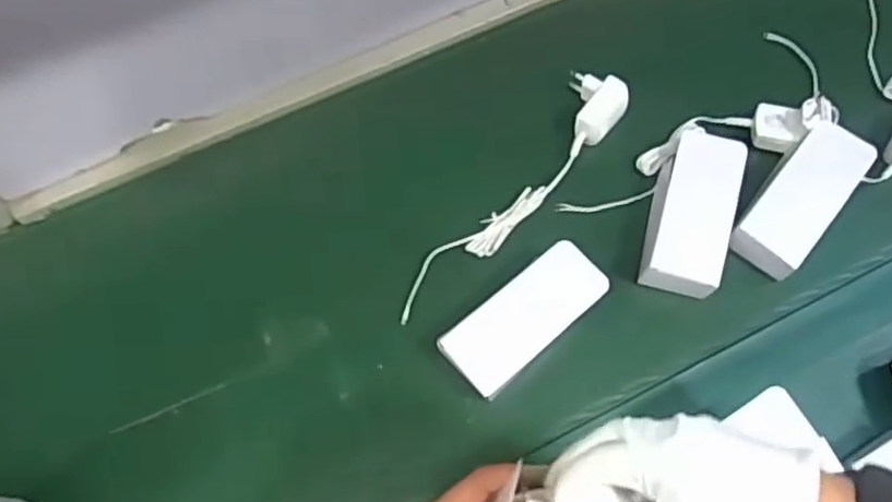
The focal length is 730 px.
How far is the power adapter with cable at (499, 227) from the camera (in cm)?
67.7
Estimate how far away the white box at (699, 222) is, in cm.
67.4
